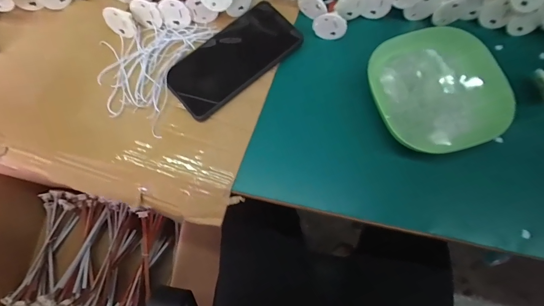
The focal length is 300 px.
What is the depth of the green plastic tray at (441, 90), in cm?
33.9
